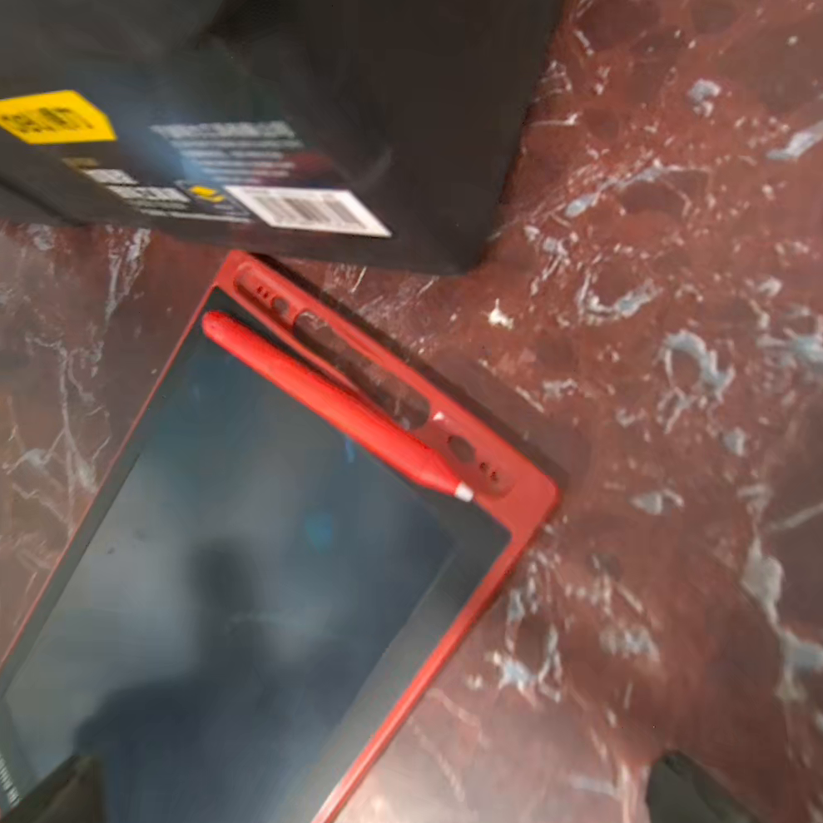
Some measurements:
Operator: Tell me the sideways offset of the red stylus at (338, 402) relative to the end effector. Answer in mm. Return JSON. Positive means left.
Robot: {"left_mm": 11}
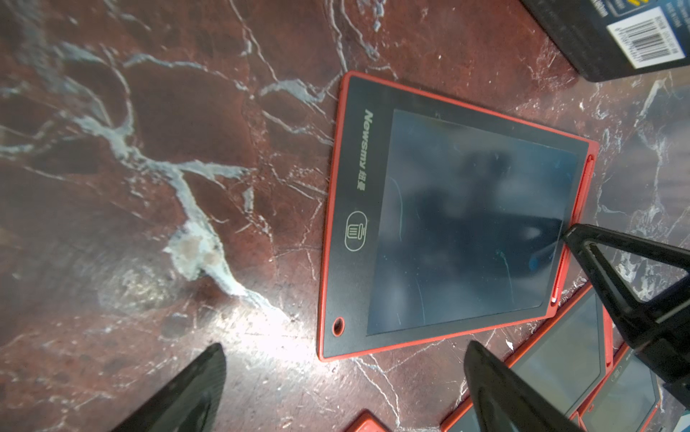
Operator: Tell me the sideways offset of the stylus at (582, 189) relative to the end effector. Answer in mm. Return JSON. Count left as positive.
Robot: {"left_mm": -195}
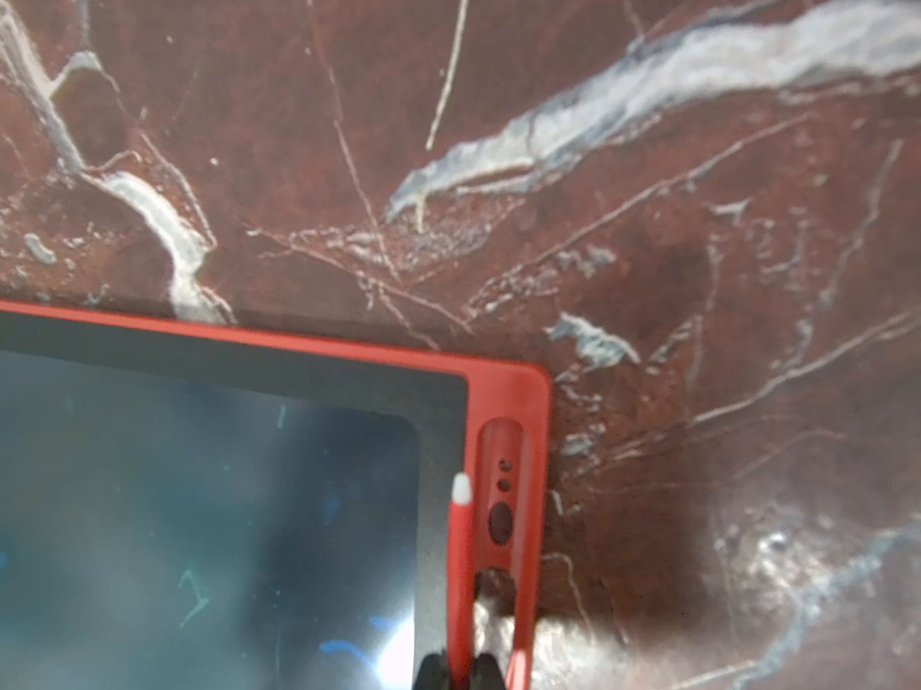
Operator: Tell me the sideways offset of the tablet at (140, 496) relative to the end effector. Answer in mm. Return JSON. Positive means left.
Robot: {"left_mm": 81}
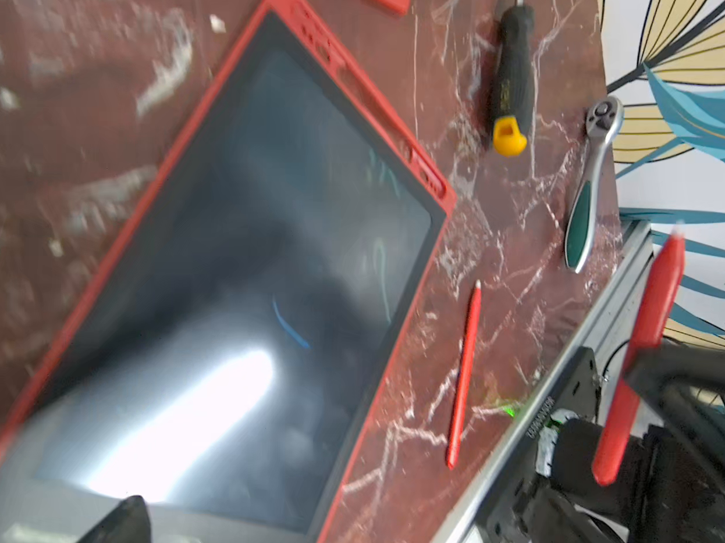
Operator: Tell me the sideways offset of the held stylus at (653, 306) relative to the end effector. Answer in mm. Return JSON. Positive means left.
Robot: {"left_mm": -117}
